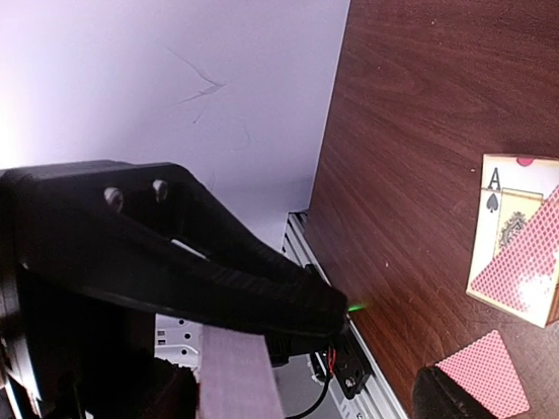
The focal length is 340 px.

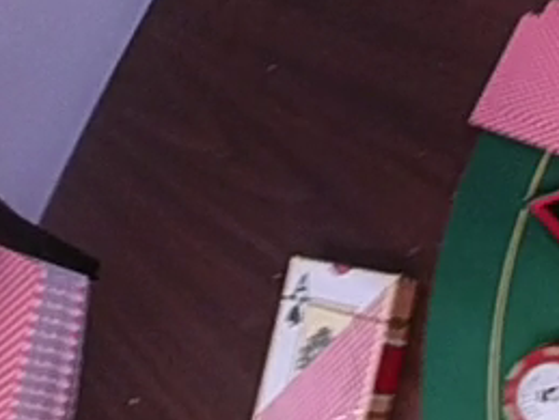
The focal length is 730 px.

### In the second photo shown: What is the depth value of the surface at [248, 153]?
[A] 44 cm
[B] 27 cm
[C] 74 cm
[A] 44 cm

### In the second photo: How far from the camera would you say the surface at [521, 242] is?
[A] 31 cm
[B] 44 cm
[A] 31 cm

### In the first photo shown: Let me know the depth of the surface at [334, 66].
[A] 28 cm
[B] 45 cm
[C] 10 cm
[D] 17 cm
[B] 45 cm

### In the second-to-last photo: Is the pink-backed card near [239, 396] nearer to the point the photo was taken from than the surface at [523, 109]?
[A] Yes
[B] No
[A] Yes

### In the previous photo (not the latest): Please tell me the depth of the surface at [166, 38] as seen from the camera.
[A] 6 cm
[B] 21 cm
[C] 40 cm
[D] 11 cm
[C] 40 cm

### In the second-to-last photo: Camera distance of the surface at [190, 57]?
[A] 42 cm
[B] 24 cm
[A] 42 cm

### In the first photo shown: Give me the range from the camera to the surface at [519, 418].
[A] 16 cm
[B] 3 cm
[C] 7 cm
[A] 16 cm

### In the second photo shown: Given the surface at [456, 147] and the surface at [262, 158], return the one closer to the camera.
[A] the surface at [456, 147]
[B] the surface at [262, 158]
[A] the surface at [456, 147]

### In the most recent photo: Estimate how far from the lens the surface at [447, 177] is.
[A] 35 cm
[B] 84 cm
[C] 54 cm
[A] 35 cm

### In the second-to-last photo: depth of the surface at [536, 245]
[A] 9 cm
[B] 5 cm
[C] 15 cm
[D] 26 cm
[C] 15 cm

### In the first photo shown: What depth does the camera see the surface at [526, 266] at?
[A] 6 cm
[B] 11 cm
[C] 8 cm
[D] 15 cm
[D] 15 cm

